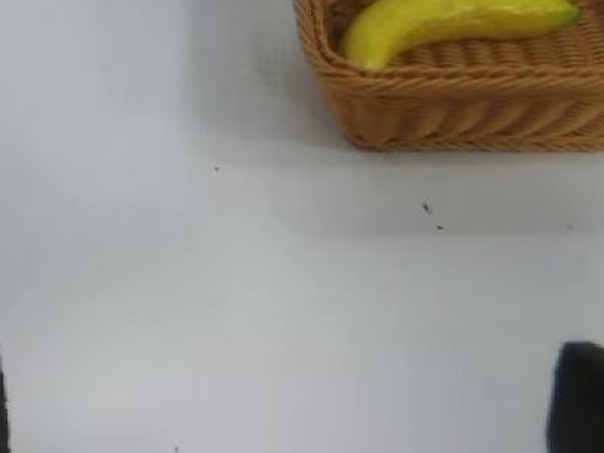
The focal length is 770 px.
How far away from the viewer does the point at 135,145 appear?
1.286ft

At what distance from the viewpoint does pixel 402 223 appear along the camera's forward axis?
14.75 inches

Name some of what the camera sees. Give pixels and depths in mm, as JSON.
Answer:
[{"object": "basket", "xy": [519, 115], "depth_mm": 363}]

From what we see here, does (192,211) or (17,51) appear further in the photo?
(17,51)

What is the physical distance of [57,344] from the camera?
0.323m

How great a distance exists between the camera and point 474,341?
0.339m

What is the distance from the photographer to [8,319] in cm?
32.8

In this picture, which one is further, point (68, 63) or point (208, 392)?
point (68, 63)

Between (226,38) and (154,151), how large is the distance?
0.314 feet

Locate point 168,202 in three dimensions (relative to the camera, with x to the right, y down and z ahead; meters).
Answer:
(-0.065, -0.012, 0.372)

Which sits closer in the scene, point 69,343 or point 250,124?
point 69,343

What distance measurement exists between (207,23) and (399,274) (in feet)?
0.648

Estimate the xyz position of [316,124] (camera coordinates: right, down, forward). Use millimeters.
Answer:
(7, -54, 409)

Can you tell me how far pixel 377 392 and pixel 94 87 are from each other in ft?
0.728

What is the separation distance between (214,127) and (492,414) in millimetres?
198

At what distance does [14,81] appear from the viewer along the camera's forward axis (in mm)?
411

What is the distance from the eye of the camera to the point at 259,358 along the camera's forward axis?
0.326 metres

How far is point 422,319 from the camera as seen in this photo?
1.126 ft
